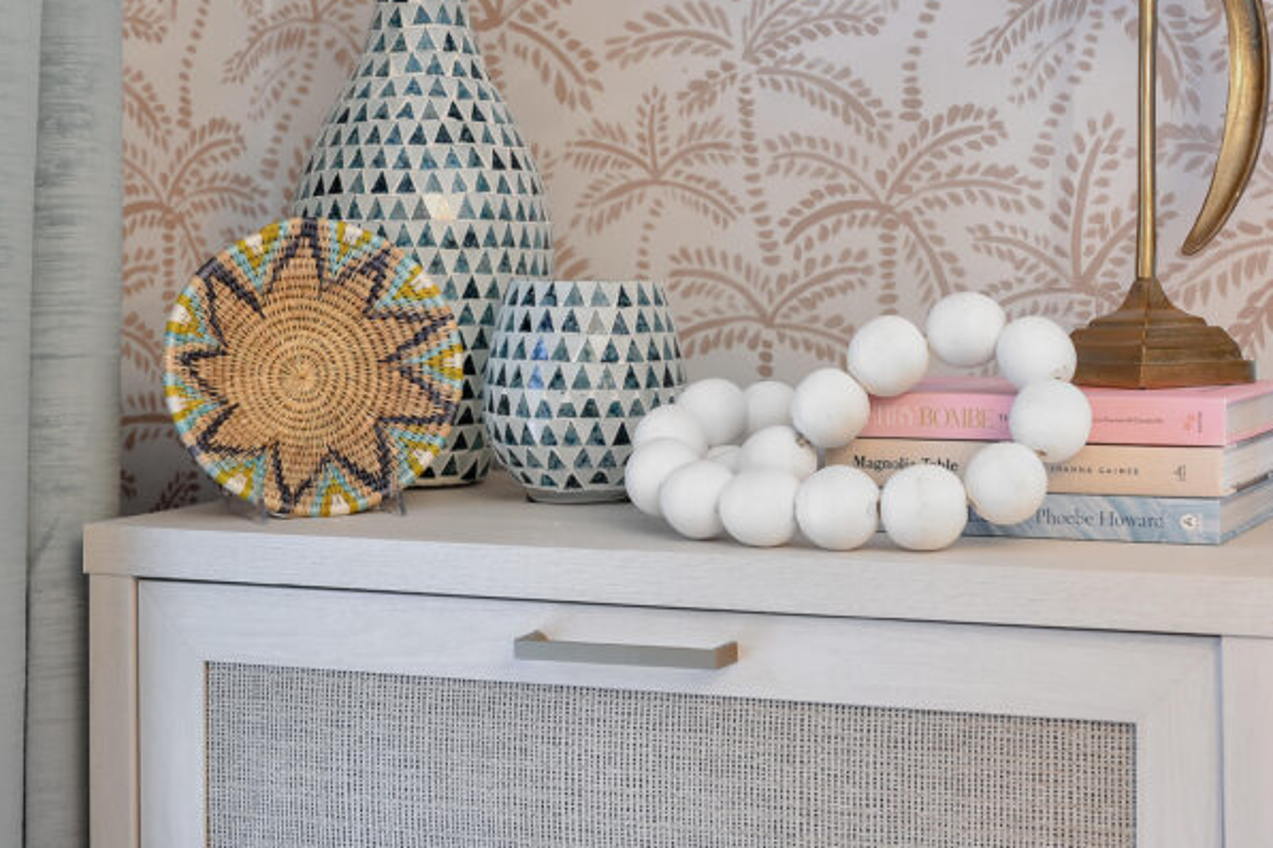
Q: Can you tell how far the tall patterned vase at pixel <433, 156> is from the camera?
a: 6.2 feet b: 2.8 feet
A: a
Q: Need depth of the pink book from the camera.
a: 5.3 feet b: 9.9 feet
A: a
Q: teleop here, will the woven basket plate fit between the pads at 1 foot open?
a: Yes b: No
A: a
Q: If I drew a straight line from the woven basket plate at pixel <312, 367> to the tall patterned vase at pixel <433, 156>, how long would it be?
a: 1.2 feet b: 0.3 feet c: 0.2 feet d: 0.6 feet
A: d
